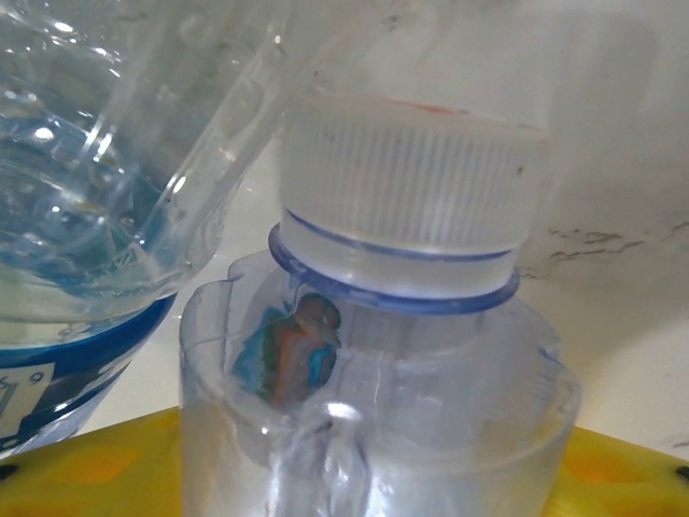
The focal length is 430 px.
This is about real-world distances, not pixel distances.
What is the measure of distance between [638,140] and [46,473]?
4.18 inches

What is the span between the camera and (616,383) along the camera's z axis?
8.5 cm

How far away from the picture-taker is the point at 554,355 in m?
0.085

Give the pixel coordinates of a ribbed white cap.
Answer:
(409, 205)

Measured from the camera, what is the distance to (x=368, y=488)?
60mm

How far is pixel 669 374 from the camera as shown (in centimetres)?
8.1

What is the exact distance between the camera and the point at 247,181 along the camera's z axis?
8.9 centimetres

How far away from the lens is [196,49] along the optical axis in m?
0.082

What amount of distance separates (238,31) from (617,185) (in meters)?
0.074

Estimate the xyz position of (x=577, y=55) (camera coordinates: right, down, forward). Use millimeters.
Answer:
(37, -33, 67)

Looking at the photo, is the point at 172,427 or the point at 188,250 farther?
the point at 188,250

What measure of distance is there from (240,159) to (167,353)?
0.190 ft

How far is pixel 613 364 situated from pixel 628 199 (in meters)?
0.033

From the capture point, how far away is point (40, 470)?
6.3cm

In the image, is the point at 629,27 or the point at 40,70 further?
the point at 40,70

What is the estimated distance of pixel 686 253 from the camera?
73 millimetres

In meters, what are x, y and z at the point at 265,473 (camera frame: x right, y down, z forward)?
(-0.011, 0.031, 0.061)

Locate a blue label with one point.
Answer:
(106, 353)
